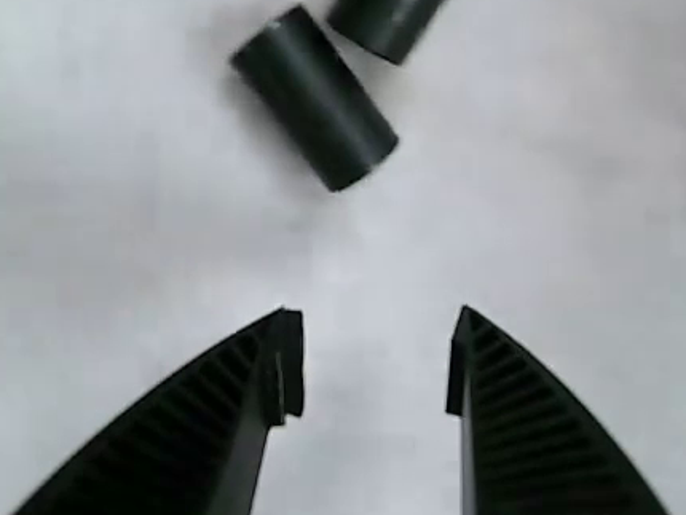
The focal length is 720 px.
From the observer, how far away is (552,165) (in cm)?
15.6

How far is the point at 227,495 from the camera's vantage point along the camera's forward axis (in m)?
0.095

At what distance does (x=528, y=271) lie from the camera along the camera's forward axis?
0.165 meters

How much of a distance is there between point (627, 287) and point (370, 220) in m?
0.061

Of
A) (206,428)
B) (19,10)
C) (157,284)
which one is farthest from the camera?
(157,284)

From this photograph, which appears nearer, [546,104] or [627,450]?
[546,104]

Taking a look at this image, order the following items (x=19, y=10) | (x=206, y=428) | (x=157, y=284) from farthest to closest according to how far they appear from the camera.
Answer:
(x=157, y=284)
(x=19, y=10)
(x=206, y=428)

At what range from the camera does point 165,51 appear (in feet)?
0.487

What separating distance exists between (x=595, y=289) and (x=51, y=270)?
0.410 feet

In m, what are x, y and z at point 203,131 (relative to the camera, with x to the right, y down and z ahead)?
(-0.030, -0.027, 0.154)

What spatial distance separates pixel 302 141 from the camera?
0.461ft

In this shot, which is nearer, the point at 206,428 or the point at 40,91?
the point at 206,428

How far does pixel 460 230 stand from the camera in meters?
0.162

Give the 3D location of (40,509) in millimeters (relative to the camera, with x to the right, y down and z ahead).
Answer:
(-35, 29, 85)

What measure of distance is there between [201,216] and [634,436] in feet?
0.385

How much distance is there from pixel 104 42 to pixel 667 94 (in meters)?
0.118

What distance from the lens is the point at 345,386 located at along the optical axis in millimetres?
176

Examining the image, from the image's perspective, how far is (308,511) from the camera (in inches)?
7.45

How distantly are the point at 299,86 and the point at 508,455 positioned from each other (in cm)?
7.7

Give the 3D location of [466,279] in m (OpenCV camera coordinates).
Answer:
(0.028, 0.005, 0.166)

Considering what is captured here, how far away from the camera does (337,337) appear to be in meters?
0.171

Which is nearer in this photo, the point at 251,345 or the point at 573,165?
the point at 251,345

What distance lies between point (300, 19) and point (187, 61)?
0.099 ft
